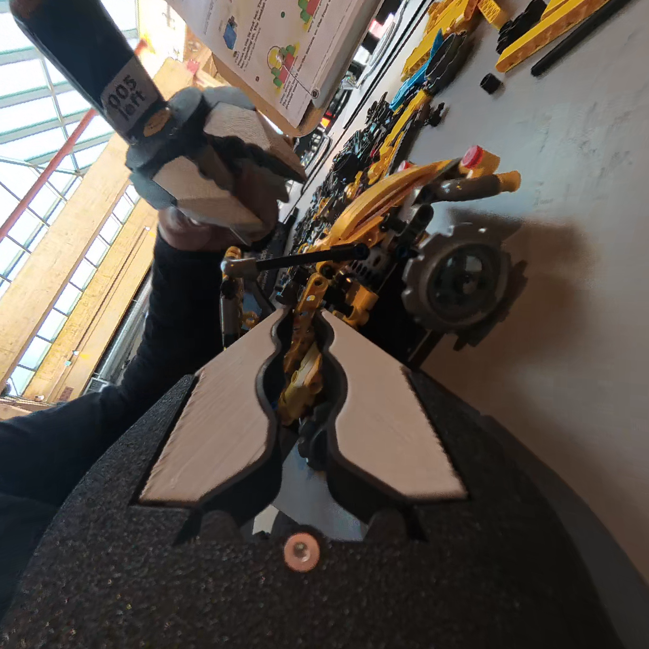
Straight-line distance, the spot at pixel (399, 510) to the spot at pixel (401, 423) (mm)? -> 22 millimeters
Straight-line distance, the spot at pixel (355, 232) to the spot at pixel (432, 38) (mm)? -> 263 millimeters
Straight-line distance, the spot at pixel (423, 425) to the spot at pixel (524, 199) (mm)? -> 114 millimeters
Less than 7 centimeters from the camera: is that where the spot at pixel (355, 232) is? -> no
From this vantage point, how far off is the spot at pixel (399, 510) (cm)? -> 6.1 centimeters
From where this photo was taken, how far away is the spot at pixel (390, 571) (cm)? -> 4.8 centimeters
